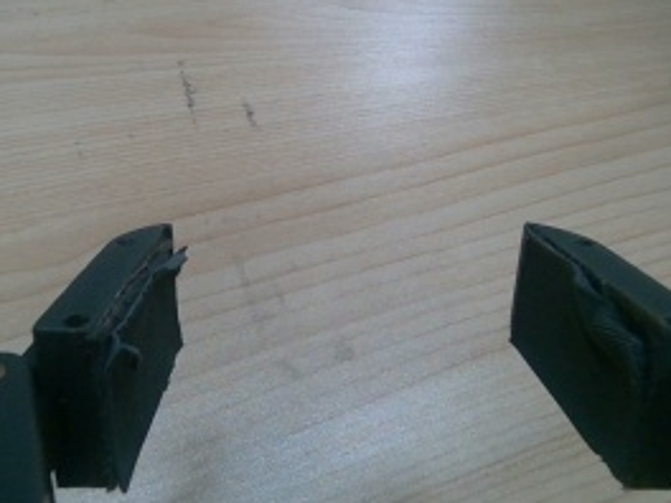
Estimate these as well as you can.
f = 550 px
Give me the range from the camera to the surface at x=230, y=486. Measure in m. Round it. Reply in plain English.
In camera coordinates, the surface at x=230, y=486 has a depth of 0.13 meters.

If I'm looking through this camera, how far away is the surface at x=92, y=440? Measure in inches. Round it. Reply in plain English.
The camera sees the surface at x=92, y=440 at a depth of 3 inches.

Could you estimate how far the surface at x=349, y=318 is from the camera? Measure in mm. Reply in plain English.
The surface at x=349, y=318 is at a depth of 164 millimeters.

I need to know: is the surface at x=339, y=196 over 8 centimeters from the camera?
Yep.

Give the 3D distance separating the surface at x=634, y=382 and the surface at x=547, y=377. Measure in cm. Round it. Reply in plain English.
Measured point to point, the surface at x=634, y=382 and the surface at x=547, y=377 are 2 centimeters apart.

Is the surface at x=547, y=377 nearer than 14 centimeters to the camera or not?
Yep.

